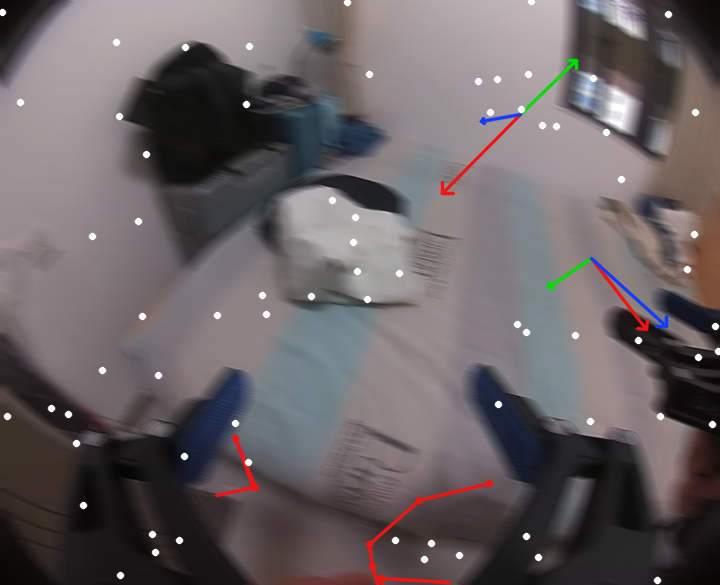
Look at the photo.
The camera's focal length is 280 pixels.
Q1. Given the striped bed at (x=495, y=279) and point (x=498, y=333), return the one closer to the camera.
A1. point (x=498, y=333)

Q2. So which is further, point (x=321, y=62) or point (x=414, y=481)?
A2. point (x=321, y=62)

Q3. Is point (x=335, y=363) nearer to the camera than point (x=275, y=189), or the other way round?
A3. point (x=335, y=363)

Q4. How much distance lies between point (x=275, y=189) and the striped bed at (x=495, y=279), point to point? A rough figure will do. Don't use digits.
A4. seventy-seven centimetres

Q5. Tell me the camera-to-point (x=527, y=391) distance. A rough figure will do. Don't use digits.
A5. thirty-eight centimetres

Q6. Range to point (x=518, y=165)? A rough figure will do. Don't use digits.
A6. one hundred three centimetres

